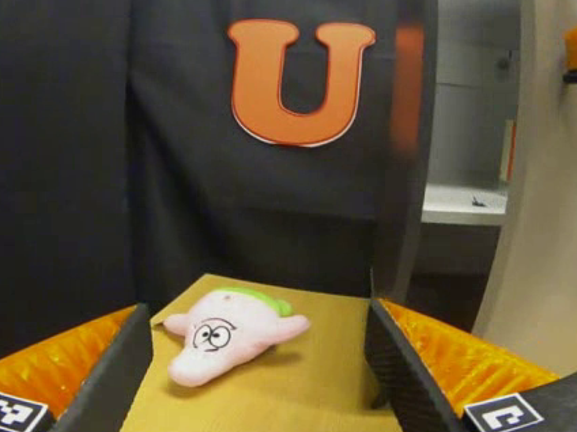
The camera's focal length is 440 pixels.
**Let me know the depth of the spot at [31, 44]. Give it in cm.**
62.1 cm

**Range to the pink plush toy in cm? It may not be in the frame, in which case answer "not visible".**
58.1 cm

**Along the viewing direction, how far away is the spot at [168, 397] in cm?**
51.8 cm

